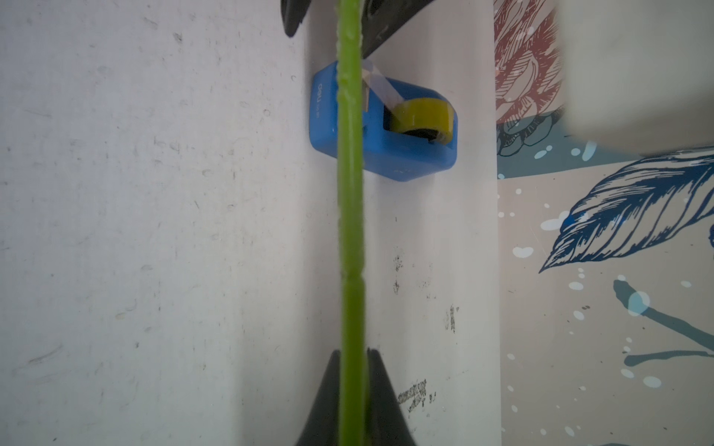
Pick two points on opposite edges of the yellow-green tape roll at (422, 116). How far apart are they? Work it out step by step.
Real span ≈ 4.4 cm
Opposite edges: (392, 109), (453, 124)
Span in the image = sqrt((453 - 392)^2 + (124 - 109)^2) = 63 px
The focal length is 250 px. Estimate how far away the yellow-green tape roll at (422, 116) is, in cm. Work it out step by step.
Depth = focal length * real span / span in the image = 250 * 4.4 / 63 = 17.5 cm
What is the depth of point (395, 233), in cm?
23.2
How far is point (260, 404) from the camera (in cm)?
15.0
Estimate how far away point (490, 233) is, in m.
0.374
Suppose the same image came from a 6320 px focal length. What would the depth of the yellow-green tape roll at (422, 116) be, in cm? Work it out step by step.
Depth = focal length * real span / span in the image = 6320 * 4.4 / 63 = 441.4 cm
